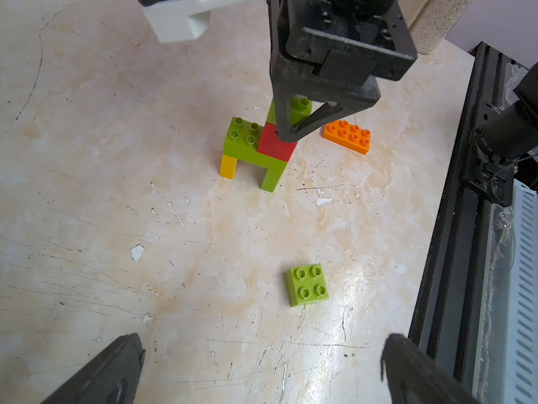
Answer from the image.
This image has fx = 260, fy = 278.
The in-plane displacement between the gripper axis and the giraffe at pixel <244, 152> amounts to 1.2 centimetres to the left and 1.5 centimetres up.
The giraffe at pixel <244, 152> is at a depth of 24.8 centimetres.
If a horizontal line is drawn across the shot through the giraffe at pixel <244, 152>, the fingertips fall below it.
